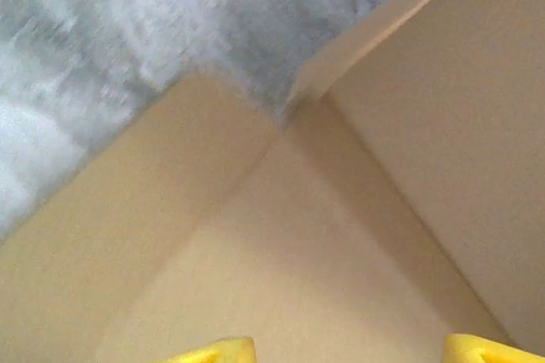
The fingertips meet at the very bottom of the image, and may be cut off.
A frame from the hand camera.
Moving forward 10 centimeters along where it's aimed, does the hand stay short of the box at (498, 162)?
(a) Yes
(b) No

a

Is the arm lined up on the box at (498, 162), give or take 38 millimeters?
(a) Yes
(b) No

b

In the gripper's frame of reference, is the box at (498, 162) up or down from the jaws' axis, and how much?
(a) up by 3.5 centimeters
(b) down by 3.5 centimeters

b

